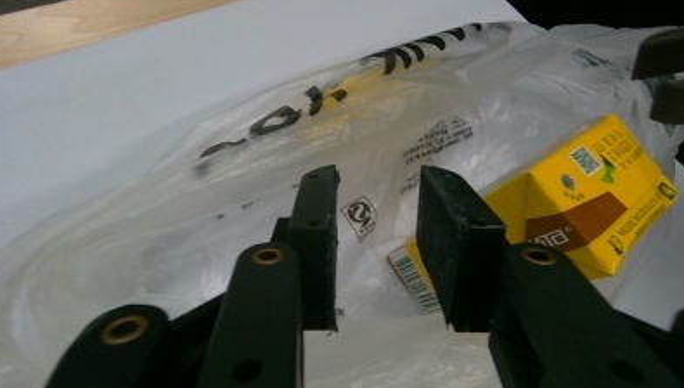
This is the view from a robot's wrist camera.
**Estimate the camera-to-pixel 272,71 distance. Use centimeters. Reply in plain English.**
24.3 centimeters or so.

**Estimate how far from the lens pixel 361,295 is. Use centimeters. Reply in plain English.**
About 19.8 centimeters.

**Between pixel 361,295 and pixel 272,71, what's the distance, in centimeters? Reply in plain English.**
Roughly 15.1 centimeters in a straight line.

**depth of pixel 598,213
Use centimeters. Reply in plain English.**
It's roughly 12.1 centimeters from the lens.

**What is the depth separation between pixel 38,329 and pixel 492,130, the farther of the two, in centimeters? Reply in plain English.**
Pixel 492,130 sits 11.6 centimeters further back.

